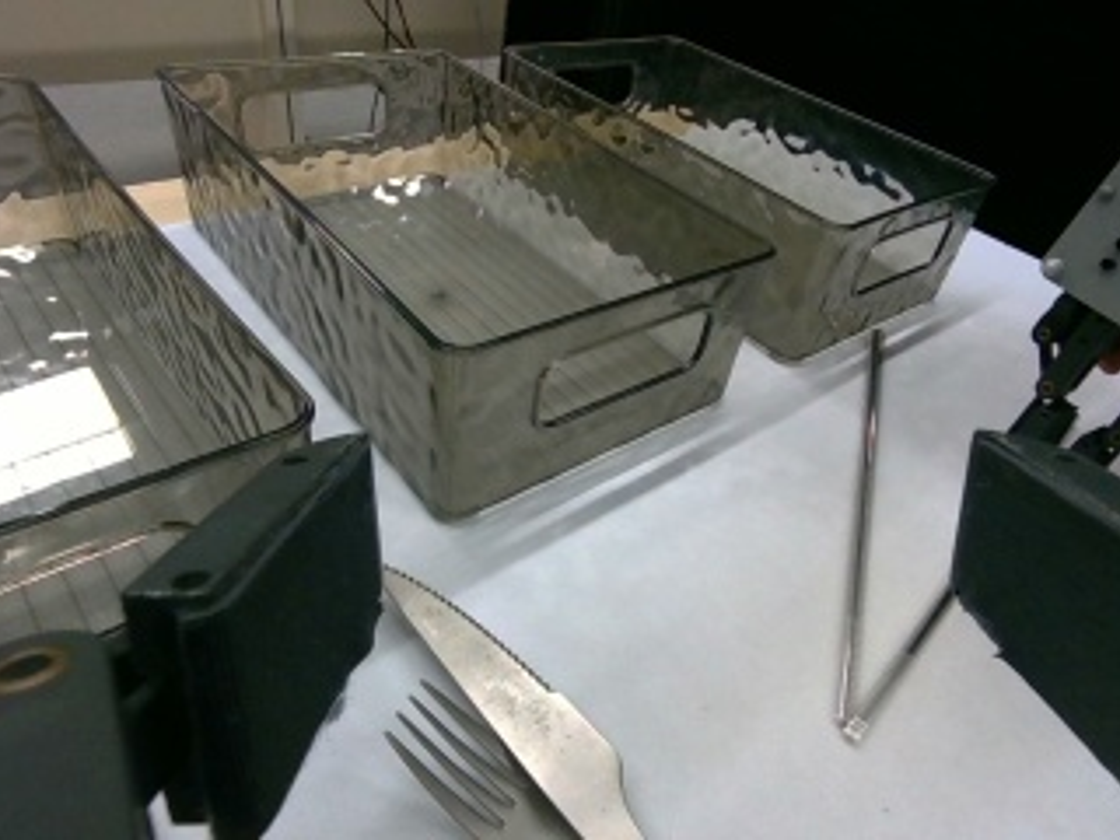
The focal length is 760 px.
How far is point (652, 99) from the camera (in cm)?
56.9
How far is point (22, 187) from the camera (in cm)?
33.5
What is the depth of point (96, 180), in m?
0.280
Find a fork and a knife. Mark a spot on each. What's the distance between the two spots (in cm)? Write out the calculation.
Fork: pixel (491, 799), depth ≈ 19.5 cm
Knife: pixel (561, 747), depth ≈ 20.0 cm
Offset across the image ≈ 2.1 cm
Depth offset = 20.0 − 19.5 = 0.5 cm
Total distance = √(offset across the image² + depth offset²) = √(2.1² + 0.5²) = 2.2 cm
